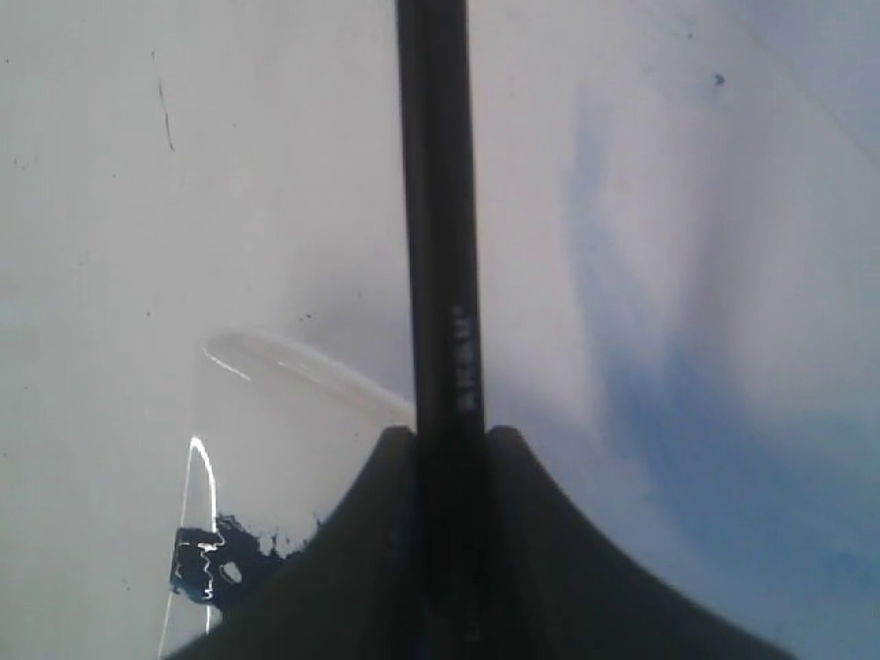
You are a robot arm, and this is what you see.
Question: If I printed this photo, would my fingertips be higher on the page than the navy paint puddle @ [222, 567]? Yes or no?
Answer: Yes.

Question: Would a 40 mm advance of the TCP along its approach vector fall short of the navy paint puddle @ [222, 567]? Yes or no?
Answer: Yes.

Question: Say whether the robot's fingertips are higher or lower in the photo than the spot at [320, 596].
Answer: Higher.

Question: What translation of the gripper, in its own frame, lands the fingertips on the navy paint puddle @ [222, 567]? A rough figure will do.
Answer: Left by 8 cm, down by 10 cm, forward by 10 cm.

